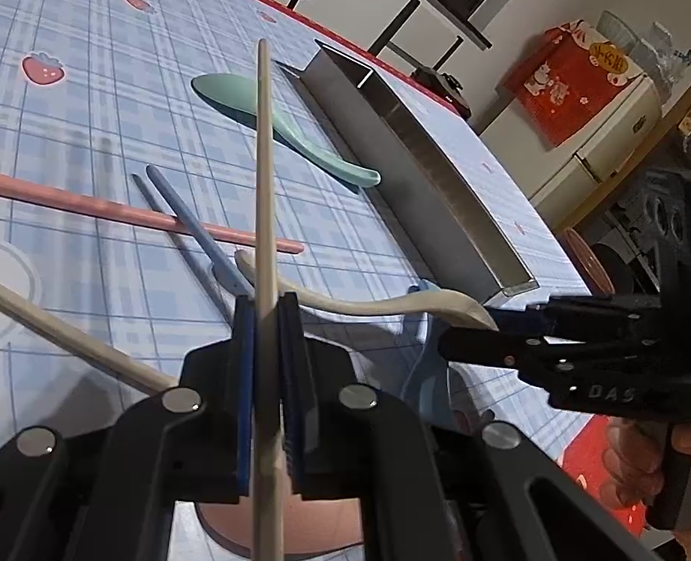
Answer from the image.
Query: Where in the image do you see a cream chopstick, and how far from the camera (in inches)?
Result: (264,196), 5.4 inches
Query: What's the camera's distance to pixel (472,402)?
Result: 10.7 inches.
Query: Any pink chopstick in view? Answer yes or no.
Result: Yes.
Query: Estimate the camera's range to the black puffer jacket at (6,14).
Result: I can't spot any black puffer jacket.
Query: What depth does the camera see the green spoon at?
Result: 11.8 inches.
Query: the depth at pixel (235,465)?
Result: 2.9 inches.
